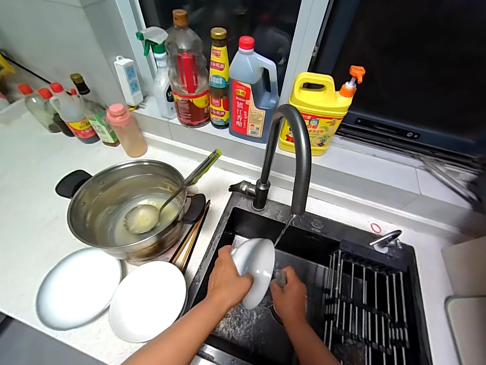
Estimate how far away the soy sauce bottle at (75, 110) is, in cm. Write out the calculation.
Endpoints: (50, 83), (93, 143)
True size ≈ 25.8 cm
Size in the image = √((93 - 50)² + (143 - 83)²) = 74 px
Focal length ≈ 210 px
Depth = focal length · true size / size in the image = 210 · 25.8 / 74 = 73.2 cm
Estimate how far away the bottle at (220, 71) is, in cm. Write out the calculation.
Endpoints: (219, 27), (218, 128)
True size ≈ 28.8 cm
Size in the image = √((219 - 218)² + (128 - 27)²) = 101 px
Depth = focal length · true size / size in the image = 210 · 28.8 / 101 = 59.9 cm
